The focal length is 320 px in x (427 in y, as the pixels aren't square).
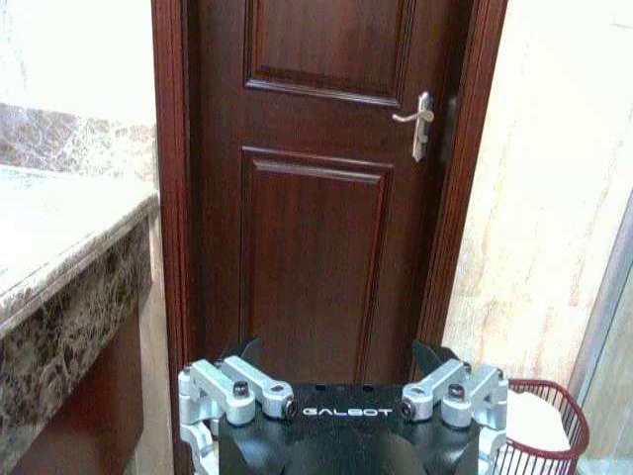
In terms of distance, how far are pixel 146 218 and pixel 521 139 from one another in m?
0.96

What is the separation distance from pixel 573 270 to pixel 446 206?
0.43 meters

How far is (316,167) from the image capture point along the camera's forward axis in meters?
0.92

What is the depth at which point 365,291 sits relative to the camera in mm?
1023

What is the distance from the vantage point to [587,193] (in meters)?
0.88

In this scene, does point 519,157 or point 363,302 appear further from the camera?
point 363,302

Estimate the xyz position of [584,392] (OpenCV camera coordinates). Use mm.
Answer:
(847, 366, 1018)

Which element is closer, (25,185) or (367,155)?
(25,185)

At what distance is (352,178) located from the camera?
36.65 inches

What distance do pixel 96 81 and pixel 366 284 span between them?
817 mm

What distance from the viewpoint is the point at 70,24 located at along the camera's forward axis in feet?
2.34

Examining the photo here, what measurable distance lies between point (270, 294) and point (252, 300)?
0.191 feet

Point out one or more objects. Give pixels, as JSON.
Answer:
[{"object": "hamper", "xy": [564, 450]}]

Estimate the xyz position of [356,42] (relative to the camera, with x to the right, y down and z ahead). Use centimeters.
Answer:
(9.7, -39.2, 84.3)

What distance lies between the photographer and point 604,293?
3.138 ft

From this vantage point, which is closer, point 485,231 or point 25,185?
point 25,185

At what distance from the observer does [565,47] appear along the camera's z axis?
30.67 inches

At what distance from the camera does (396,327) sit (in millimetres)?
1063
